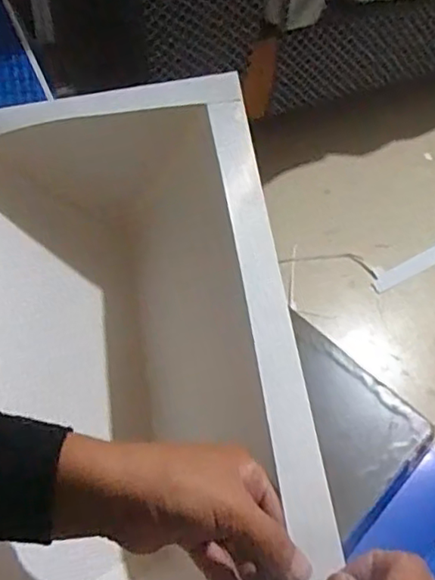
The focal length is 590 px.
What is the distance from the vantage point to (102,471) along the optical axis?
0.325 metres

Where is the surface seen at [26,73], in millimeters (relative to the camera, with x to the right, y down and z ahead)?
(-237, -269, 712)

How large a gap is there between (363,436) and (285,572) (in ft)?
0.743

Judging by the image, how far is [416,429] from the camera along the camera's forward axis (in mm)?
541

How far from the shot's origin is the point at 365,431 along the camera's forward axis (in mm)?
544

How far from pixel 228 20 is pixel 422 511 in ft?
2.405

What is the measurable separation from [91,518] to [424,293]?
84.1 cm

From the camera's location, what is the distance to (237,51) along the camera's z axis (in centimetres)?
96.6

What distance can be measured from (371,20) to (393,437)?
2.529 ft

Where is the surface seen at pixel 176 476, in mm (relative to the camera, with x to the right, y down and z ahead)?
(-23, 101, 328)

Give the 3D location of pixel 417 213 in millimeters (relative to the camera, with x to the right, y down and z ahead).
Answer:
(374, -146, 1128)

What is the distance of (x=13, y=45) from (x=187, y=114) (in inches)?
14.26

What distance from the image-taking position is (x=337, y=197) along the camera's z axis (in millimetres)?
1125

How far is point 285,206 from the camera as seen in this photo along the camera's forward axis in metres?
1.101

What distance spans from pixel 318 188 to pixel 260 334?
2.533 ft

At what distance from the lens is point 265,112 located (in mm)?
1114

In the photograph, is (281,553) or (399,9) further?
(399,9)

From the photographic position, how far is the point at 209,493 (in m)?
0.325

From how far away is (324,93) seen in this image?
1133 mm
